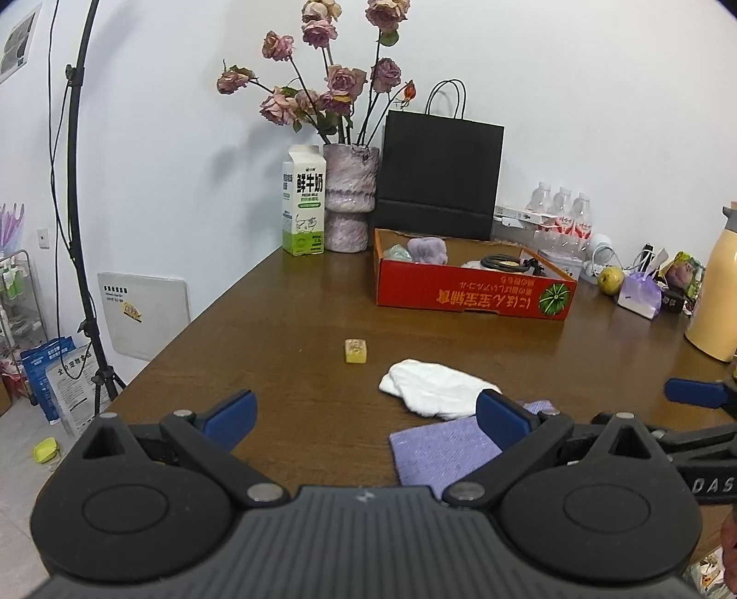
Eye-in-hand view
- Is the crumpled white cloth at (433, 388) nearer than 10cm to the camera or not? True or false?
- False.
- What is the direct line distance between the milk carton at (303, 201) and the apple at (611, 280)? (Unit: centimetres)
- I get 71.9cm.
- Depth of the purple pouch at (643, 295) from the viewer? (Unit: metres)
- That's 0.573m.
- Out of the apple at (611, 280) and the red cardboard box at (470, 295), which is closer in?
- The red cardboard box is closest.
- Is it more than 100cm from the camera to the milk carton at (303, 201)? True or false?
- False.
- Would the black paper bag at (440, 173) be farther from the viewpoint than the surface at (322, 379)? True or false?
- True.
